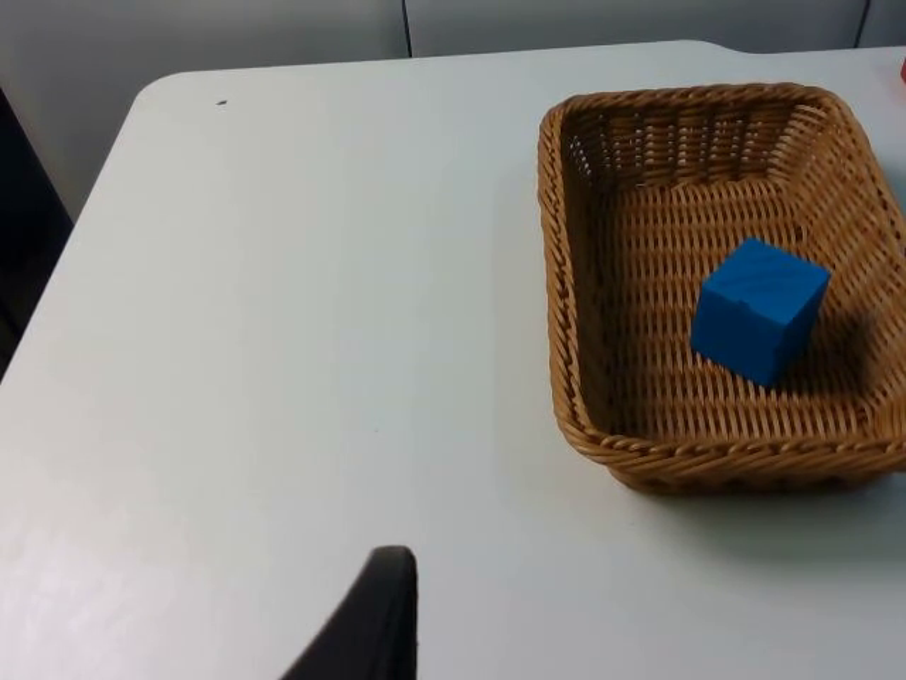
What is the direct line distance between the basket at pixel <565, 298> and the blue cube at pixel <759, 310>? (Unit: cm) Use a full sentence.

The real-world distance between the basket at pixel <565, 298> and the blue cube at pixel <759, 310> is approximately 10.1 cm.

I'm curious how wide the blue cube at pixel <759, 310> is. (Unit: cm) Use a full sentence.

For the blue cube at pixel <759, 310>, the width is 6.7 cm.

